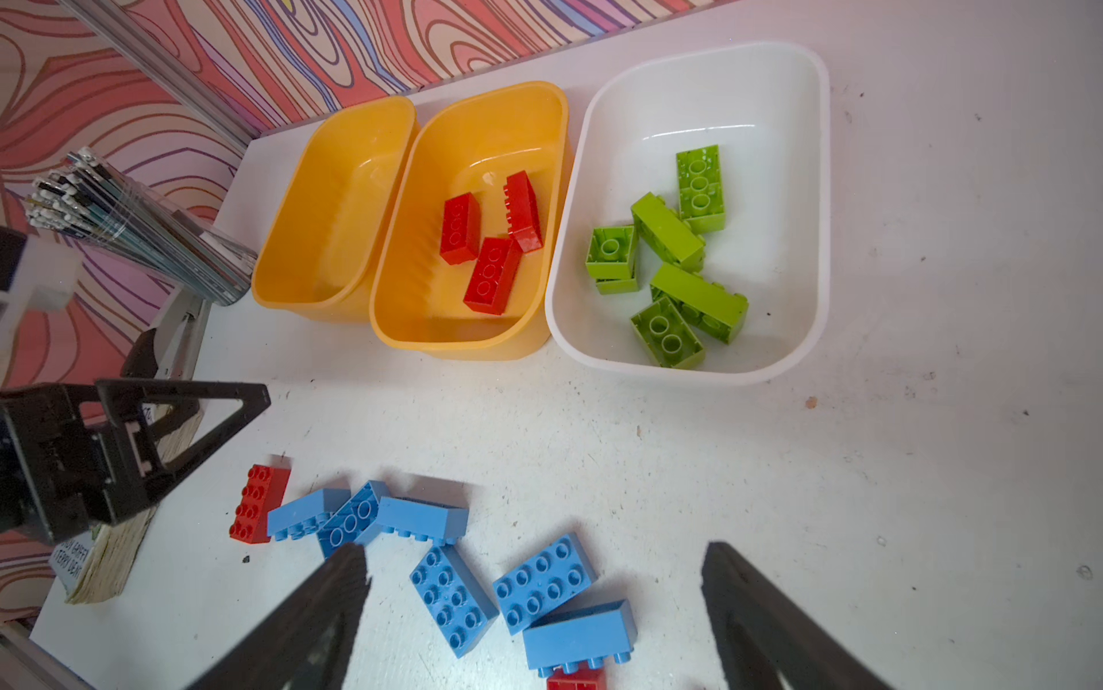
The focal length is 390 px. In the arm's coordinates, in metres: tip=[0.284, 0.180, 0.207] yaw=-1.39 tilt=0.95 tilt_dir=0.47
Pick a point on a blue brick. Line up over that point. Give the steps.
Blue brick: at (557, 573)
Spot straight below the gripper: (635, 540)
Offset right in the picture ≈ -0.050 m
Offset up in the picture ≈ -0.018 m
Picture right, in the arm's axes = (cos(yaw), sin(yaw)) = (cos(-1.39), sin(-1.39)) = (0.180, -0.984)
Picture up, in the arm's axes = (-sin(yaw), cos(yaw)) = (0.984, 0.180)
Move = offset right × picture right + offset up × picture up = -0.050 × (0.180, -0.984) + (-0.018) × (0.984, 0.180) = (-0.027, 0.046) m
New position = tip + move = (0.284, 0.180) + (-0.027, 0.046) = (0.257, 0.226) m
Length of the move = √((-0.027)² + 0.046²) = 0.053 m
Lined up to begin with (within 0.02 m)? 0.053 ≥ 0.02, so no
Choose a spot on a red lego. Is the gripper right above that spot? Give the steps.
Red lego: at (262, 494)
Spot straight below the gripper: (635, 540)
Offset right in the picture ≈ -0.340 m
Offset up in the picture ≈ 0.037 m
Picture right, in the arm's axes = (cos(yaw), sin(yaw)) = (cos(-1.39), sin(-1.39)) = (0.180, -0.984)
Picture up, in the arm's axes = (-sin(yaw), cos(yaw)) = (0.984, 0.180)
Move = offset right × picture right + offset up × picture up = -0.340 × (0.180, -0.984) + 0.037 × (0.984, 0.180) = (-0.025, 0.341) m
New position = tip + move = (0.284, 0.180) + (-0.025, 0.341) = (0.259, 0.521) m
Length of the move = √((-0.025)² + 0.341²) = 0.342 m
Lined up (within 0.02 m)? 0.342 ≥ 0.02, so no
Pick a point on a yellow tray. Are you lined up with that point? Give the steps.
Yellow tray: at (500, 133)
Spot straight below the gripper: (635, 540)
Offset right in the picture ≈ -0.090 m
Offset up in the picture ≈ 0.358 m
Picture right, in the arm's axes = (cos(yaw), sin(yaw)) = (cos(-1.39), sin(-1.39)) = (0.180, -0.984)
Picture up, in the arm's axes = (-sin(yaw), cos(yaw)) = (0.984, 0.180)
Move = offset right × picture right + offset up × picture up = -0.090 × (0.180, -0.984) + 0.358 × (0.984, 0.180) = (0.336, 0.153) m
New position = tip + move = (0.284, 0.180) + (0.336, 0.153) = (0.620, 0.333) m
Length of the move = √(0.336² + 0.153²) = 0.369 m
Lined up (within 0.02 m)? 0.369 ≥ 0.02, so no
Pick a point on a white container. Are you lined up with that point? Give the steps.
White container: at (741, 96)
Spot straight below the gripper: (635, 540)
Offset right in the picture ≈ 0.124 m
Offset up in the picture ≈ 0.302 m
Picture right, in the arm's axes = (cos(yaw), sin(yaw)) = (cos(-1.39), sin(-1.39)) = (0.180, -0.984)
Picture up, in the arm's axes = (-sin(yaw), cos(yaw)) = (0.984, 0.180)
Move = offset right × picture right + offset up × picture up = 0.124 × (0.180, -0.984) + 0.302 × (0.984, 0.180) = (0.319, -0.068) m
New position = tip + move = (0.284, 0.180) + (0.319, -0.068) = (0.603, 0.112) m
Length of the move = √(0.319² + (-0.068)²) = 0.326 m
Lined up (within 0.02 m)? 0.326 ≥ 0.02, so no
